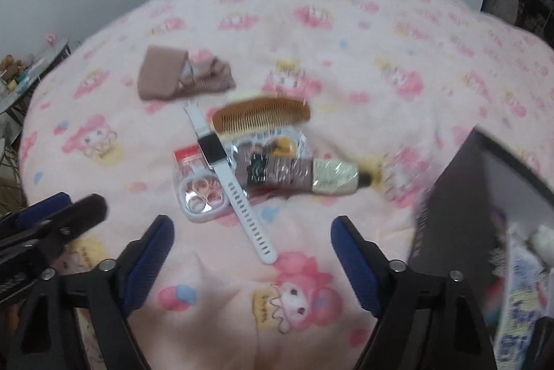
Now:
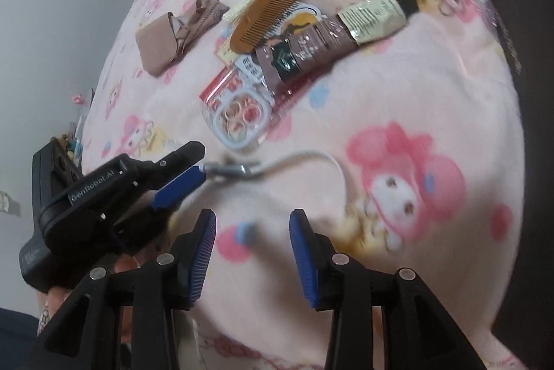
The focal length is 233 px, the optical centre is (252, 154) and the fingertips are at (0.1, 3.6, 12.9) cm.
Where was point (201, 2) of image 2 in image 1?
[216, 63]
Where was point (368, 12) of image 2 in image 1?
[333, 172]
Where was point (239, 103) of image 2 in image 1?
[207, 182]
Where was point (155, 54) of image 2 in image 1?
[154, 81]
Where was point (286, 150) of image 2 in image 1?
[229, 235]
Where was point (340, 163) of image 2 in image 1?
[266, 264]
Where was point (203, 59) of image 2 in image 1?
[193, 118]
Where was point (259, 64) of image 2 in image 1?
[237, 161]
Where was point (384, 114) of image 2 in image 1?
[310, 249]
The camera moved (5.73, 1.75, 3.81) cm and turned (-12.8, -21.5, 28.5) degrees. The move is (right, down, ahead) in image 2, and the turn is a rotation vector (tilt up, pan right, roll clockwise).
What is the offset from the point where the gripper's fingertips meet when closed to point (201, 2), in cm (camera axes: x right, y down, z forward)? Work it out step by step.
In image 1: (216, 63)
Lens distortion: too large to triangulate
Depth by eye ~ 25.0 cm
Right of the camera ~ -6.6 cm
Down from the camera ~ -19.6 cm
Offset = (right, down, depth) - fingertips = (-6.6, -19.6, 25.0) - (0.1, 3.6, 12.9) = (-6.7, -23.2, 12.1) cm
Between the fingers? no
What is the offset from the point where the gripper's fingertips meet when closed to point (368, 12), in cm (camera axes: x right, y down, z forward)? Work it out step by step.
In image 1: (333, 172)
Lens distortion: too large to triangulate
Depth by eye ~ 12.7 cm
Right of the camera ~ 8.2 cm
Down from the camera ~ -10.0 cm
Offset = (right, down, depth) - fingertips = (8.2, -10.0, 12.7) - (0.1, 3.6, 12.9) = (8.1, -13.6, -0.2) cm
Between the fingers? no
